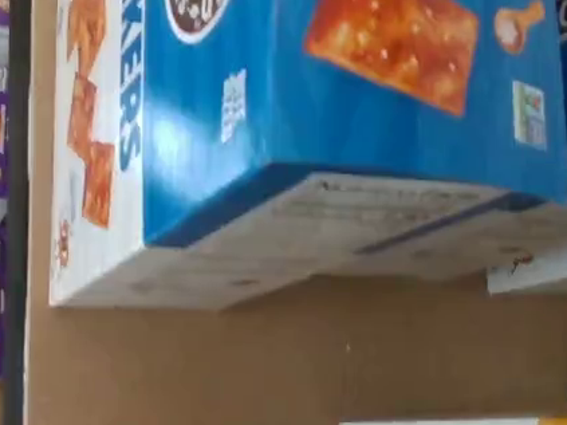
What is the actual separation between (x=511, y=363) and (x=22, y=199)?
25.5cm

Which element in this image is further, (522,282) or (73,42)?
(522,282)

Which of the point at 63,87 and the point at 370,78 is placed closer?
the point at 370,78

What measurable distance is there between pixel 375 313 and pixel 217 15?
9.38 inches

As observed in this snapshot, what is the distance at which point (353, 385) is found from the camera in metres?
0.377

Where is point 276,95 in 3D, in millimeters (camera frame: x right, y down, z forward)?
(-1, -21, 147)

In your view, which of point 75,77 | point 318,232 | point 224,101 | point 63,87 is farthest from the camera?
point 63,87

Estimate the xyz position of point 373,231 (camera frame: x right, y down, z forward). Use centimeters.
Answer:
(2.3, 0.5, 20.5)

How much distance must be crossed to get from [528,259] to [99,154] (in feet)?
0.751

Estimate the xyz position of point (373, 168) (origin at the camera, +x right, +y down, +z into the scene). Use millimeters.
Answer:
(17, -8, 150)

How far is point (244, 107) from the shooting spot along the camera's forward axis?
15.7 centimetres

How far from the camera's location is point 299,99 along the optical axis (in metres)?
0.147

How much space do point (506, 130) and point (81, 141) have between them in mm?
171

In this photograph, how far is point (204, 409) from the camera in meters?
0.344

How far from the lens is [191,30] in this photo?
19.4cm

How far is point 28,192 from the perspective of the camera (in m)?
0.347

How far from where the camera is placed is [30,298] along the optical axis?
32.5cm

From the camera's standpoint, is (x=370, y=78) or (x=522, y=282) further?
(x=522, y=282)

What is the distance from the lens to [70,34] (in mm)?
320

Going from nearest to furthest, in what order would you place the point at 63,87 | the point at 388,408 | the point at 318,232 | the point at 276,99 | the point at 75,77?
the point at 276,99
the point at 318,232
the point at 75,77
the point at 63,87
the point at 388,408

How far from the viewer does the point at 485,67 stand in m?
0.163

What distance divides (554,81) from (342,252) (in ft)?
0.271

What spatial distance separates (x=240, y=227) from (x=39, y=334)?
0.163 meters
